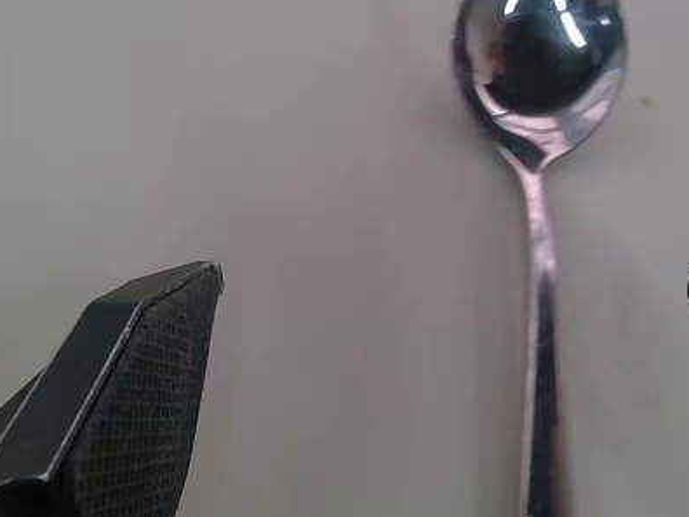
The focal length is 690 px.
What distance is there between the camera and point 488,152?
0.467 feet

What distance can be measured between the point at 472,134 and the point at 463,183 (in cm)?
1.3

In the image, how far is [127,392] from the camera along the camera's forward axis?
7.0 centimetres

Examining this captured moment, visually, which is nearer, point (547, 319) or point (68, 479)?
point (68, 479)

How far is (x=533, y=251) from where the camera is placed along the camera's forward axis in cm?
12.9

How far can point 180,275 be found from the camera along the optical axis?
88 mm

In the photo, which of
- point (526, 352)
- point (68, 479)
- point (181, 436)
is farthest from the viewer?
point (526, 352)

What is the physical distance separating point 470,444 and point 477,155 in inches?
2.37

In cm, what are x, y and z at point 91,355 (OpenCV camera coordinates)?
(-2.5, 1.0, 6.8)

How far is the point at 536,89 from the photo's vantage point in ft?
0.448

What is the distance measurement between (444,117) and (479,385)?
58mm

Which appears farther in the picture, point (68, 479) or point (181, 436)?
point (181, 436)

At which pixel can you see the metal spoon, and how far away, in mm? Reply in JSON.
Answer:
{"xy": [541, 60], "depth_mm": 135}

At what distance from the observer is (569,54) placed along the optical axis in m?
0.135

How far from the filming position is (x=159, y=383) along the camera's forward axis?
7.8 cm

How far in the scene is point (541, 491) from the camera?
0.105 meters

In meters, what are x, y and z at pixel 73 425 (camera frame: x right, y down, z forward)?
(-0.024, 0.015, 0.061)
